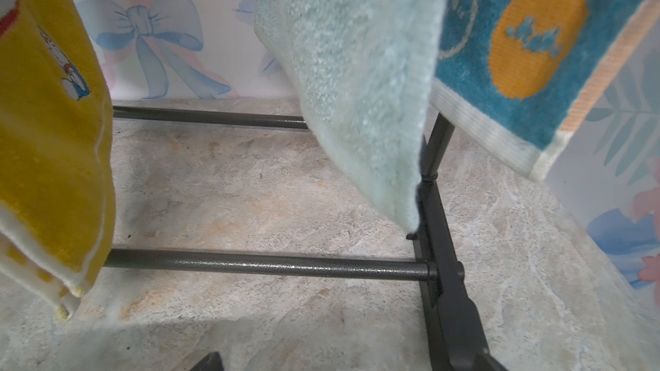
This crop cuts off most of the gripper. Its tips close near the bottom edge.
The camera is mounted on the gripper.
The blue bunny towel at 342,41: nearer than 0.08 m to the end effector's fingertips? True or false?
false
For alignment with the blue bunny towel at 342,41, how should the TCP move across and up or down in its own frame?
0.005 m left / 0.101 m up
